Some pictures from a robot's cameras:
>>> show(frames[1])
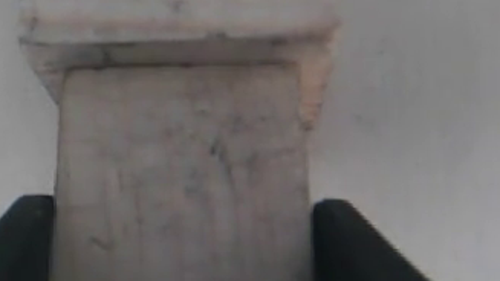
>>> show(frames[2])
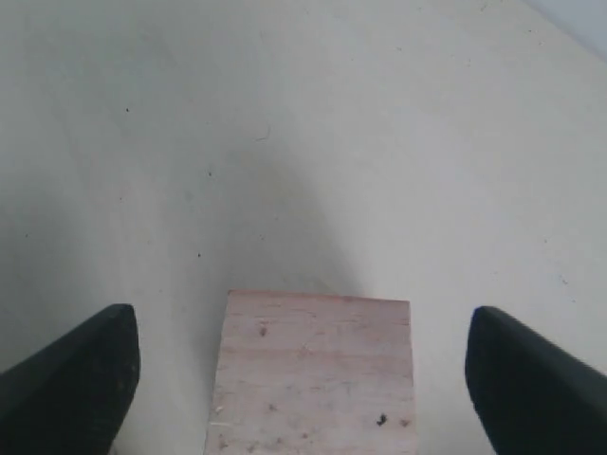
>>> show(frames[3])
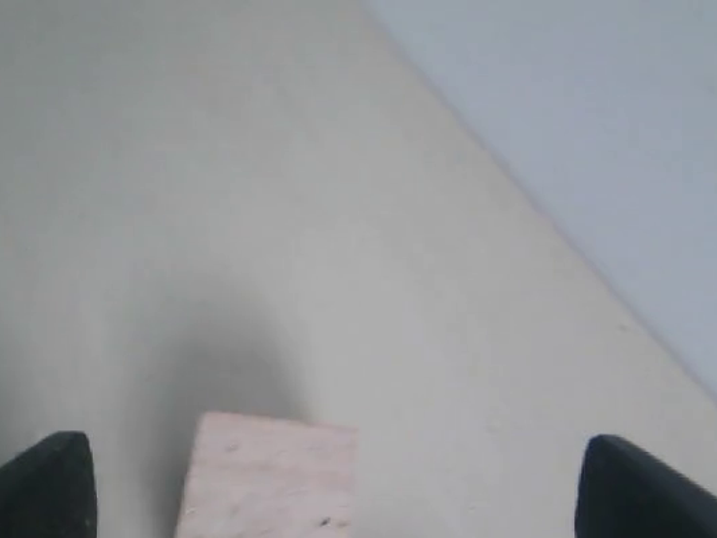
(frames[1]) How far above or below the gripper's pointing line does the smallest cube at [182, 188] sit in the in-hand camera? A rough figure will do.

Up by 11 millimetres.

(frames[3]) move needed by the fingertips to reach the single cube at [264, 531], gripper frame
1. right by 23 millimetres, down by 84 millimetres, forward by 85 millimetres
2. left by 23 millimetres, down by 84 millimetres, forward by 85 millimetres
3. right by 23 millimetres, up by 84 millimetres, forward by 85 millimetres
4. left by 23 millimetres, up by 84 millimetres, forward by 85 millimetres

2

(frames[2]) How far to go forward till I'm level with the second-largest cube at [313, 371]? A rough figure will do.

13 millimetres.

